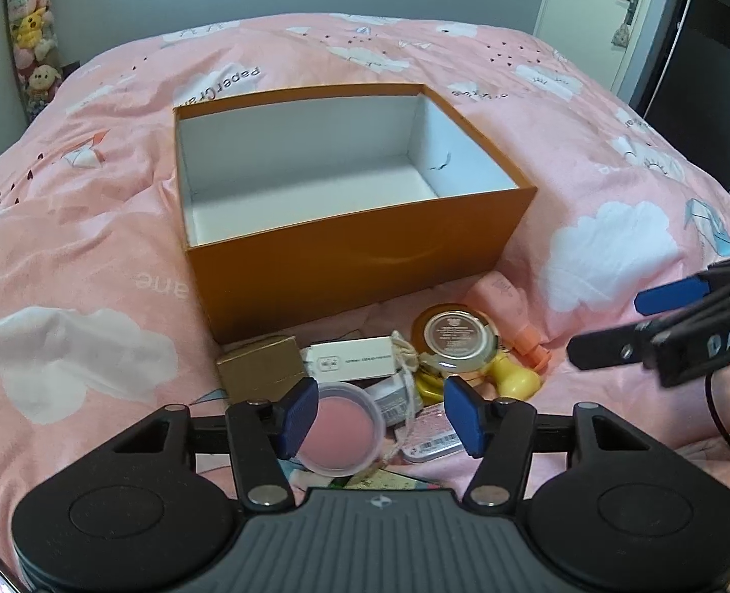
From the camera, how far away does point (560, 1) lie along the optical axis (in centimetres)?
169.5

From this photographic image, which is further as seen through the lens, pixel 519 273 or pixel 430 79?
pixel 430 79

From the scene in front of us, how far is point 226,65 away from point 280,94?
346mm

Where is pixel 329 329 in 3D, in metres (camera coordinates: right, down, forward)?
(-0.032, 0.029, 0.333)

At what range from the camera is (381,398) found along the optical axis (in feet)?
0.892

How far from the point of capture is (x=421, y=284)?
1.163 feet

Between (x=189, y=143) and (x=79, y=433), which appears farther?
(x=189, y=143)

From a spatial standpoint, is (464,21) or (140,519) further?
(464,21)

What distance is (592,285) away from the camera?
31.9 centimetres

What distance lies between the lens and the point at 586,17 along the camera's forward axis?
157.7 cm

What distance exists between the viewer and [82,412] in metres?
0.171

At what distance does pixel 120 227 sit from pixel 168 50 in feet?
2.085

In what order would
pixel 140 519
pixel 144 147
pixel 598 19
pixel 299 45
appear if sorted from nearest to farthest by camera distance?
pixel 140 519 → pixel 144 147 → pixel 299 45 → pixel 598 19

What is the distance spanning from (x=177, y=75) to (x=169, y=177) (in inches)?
12.35

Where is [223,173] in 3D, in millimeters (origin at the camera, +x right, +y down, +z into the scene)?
(-166, -142, 402)

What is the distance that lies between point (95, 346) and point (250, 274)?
12.4 centimetres

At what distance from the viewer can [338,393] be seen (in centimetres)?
24.7

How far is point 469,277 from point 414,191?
0.142 metres

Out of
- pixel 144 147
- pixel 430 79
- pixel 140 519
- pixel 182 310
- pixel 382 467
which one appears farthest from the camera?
pixel 430 79

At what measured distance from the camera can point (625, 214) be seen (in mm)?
311

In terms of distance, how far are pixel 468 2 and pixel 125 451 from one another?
2.659 meters

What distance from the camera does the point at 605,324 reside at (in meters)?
0.334

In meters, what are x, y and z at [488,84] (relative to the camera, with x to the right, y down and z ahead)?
(0.287, -0.501, 0.757)
